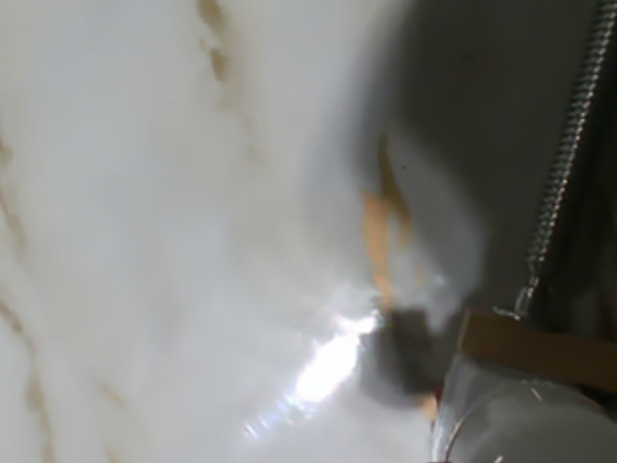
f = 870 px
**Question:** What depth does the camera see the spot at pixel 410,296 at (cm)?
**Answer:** It's 30.9 centimeters away.

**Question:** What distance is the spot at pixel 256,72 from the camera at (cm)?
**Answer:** It's roughly 31.7 centimeters from the lens.

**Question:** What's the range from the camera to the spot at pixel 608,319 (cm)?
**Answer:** Around 30.0 centimeters.

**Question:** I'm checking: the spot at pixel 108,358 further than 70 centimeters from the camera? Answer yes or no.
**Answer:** no

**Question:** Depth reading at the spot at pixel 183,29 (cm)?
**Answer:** Estimated at 32.0 centimeters.

